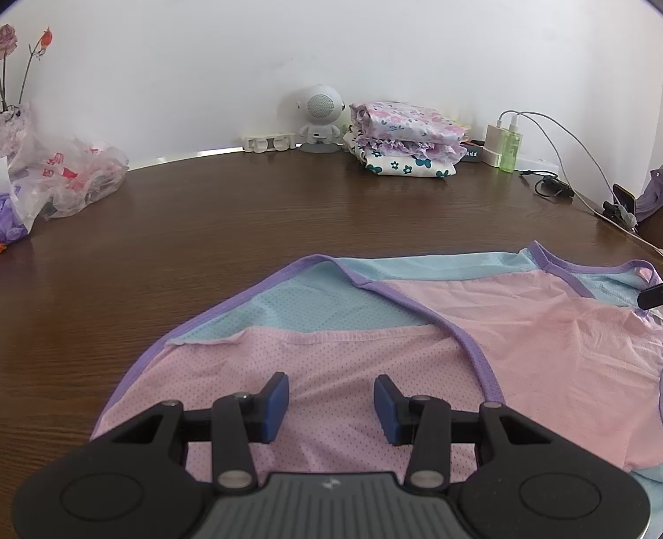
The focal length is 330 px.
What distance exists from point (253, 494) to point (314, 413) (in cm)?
10.2

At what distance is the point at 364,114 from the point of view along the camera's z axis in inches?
17.14

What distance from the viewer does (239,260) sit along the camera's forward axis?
0.274 meters

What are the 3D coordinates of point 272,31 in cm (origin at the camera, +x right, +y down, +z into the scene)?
(-11.2, -46.8, 50.3)

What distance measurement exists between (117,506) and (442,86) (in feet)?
2.588

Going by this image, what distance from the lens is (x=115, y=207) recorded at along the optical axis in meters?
0.395

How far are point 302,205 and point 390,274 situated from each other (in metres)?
0.169

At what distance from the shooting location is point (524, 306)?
0.223 meters

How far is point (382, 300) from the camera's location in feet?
0.743

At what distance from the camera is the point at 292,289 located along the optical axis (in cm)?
23.3

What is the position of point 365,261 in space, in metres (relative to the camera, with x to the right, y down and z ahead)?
(0.027, -0.006, 0.258)

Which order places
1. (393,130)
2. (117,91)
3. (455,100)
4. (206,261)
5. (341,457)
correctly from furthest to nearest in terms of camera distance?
(455,100) → (117,91) → (393,130) → (206,261) → (341,457)

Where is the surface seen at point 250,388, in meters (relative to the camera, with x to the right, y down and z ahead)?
(-0.043, 0.062, 0.159)

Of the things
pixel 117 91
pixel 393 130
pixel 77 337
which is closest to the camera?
pixel 77 337

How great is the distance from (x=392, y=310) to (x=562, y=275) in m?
0.187

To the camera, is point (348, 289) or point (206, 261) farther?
point (206, 261)

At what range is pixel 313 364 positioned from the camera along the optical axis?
0.177m

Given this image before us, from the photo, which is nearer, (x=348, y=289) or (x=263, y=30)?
(x=348, y=289)

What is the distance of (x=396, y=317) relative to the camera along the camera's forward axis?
21.2cm

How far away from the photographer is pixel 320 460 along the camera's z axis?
0.425ft

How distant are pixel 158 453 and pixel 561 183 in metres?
0.721

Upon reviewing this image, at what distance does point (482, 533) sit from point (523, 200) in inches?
20.69

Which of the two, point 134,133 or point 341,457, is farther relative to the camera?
point 134,133
